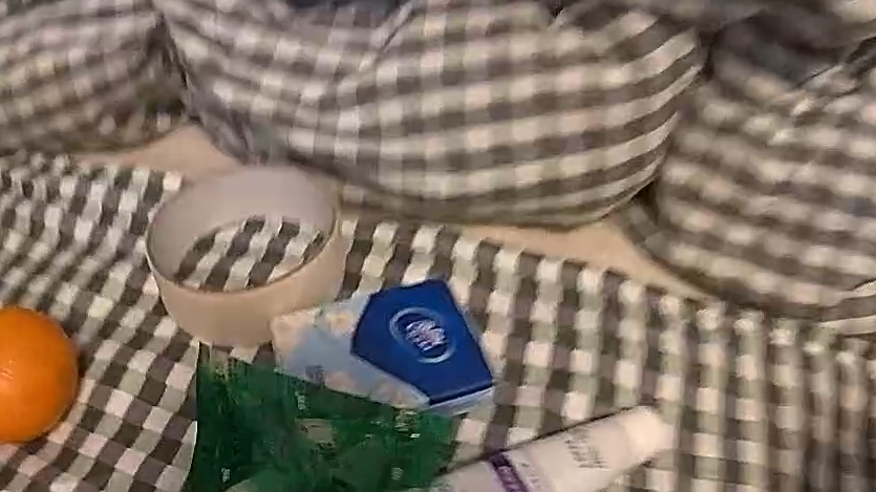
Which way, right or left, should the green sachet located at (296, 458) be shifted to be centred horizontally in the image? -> Right.
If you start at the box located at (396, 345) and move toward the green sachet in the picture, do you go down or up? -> Down.
